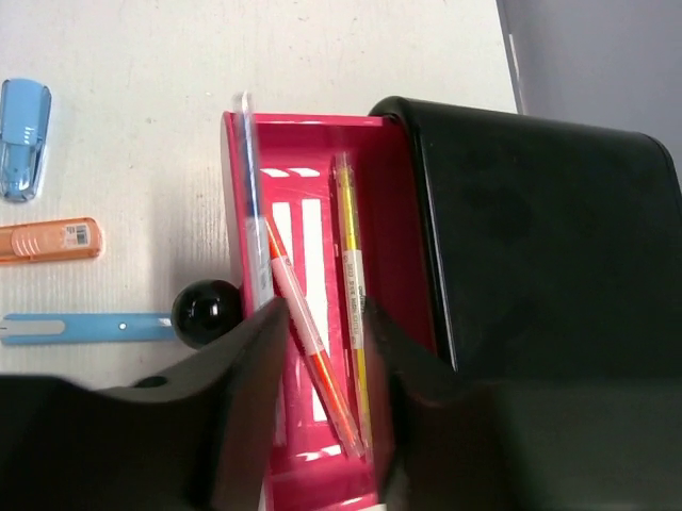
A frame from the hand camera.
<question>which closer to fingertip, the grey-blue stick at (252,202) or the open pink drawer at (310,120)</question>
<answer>The grey-blue stick.</answer>
